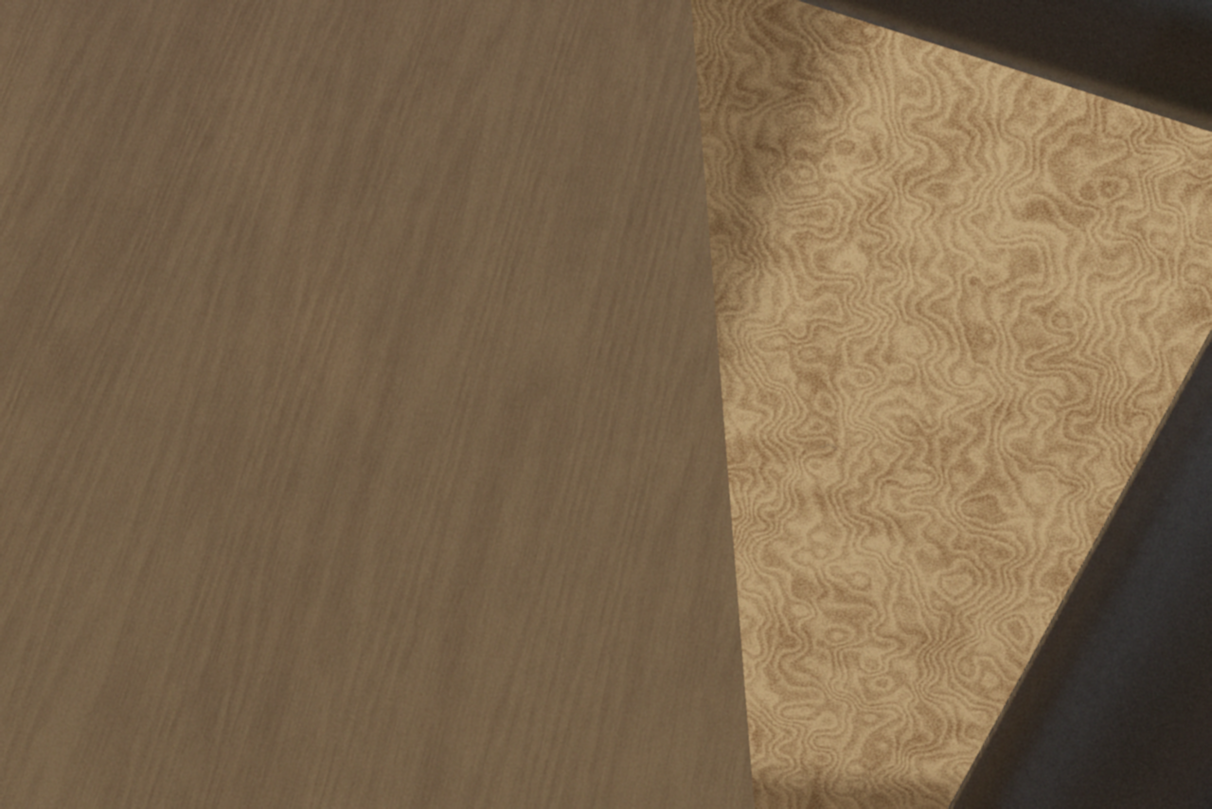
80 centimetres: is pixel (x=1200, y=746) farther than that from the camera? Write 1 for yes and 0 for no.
0
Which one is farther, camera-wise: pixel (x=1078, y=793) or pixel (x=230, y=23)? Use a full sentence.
Of the two, pixel (x=1078, y=793) and pixel (x=230, y=23), the farther is pixel (x=230, y=23).
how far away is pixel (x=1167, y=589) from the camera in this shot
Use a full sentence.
The depth of pixel (x=1167, y=589) is 53.1 centimetres.
